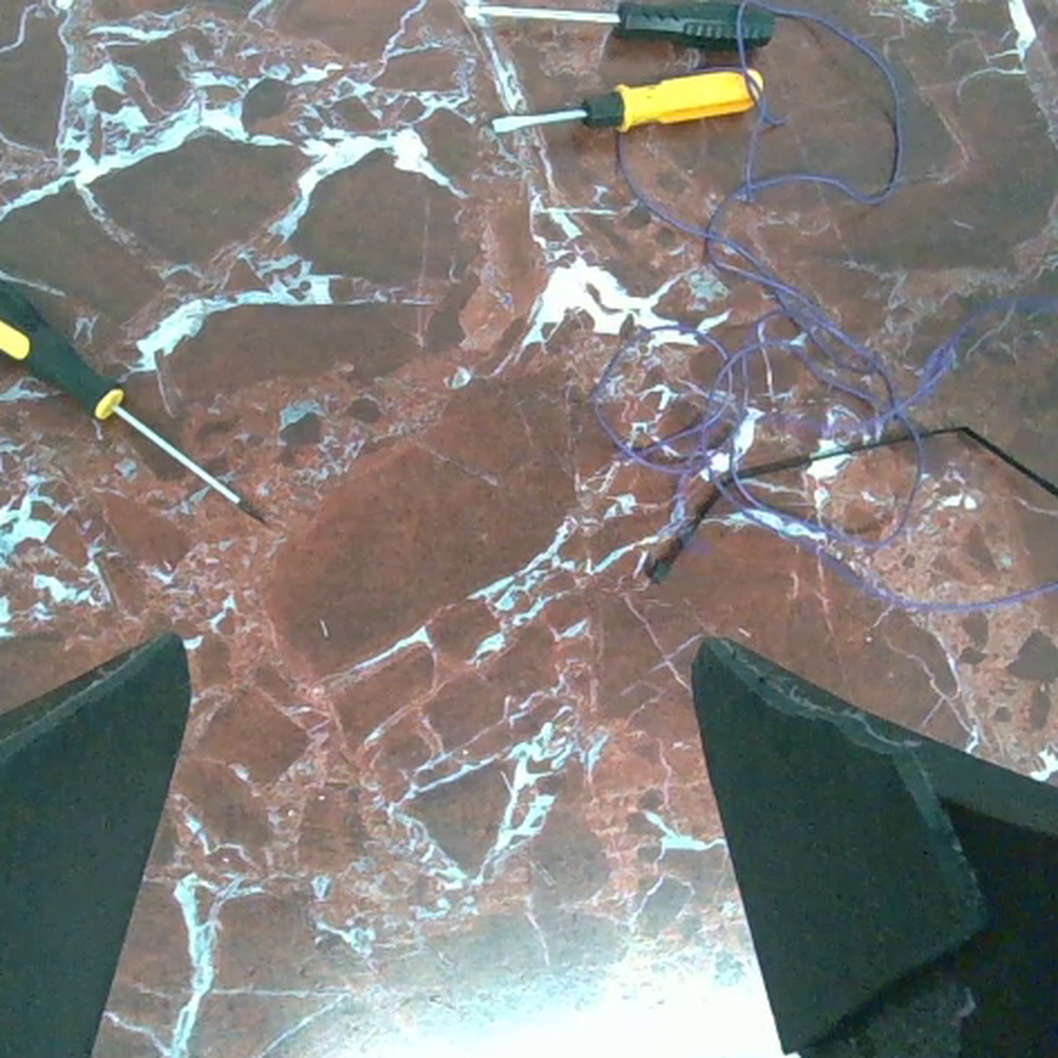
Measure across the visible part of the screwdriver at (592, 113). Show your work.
Real size ≈ 12.9 cm
Endpoints: (495, 130), (762, 85)
Size in the image = √((762 - 495)² + (130 - 85)²) = 271 px
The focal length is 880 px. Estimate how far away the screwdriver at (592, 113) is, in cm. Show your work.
Distance = focal length × real size / size in the image = 880 × 12.9 / 271 = 41.9 cm
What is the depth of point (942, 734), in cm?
37.2
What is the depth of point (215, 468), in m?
0.351
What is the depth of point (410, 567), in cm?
35.5
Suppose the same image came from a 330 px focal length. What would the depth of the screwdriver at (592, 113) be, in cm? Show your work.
Distance = focal length × real size / size in the image = 330 × 12.9 / 271 = 15.7 cm
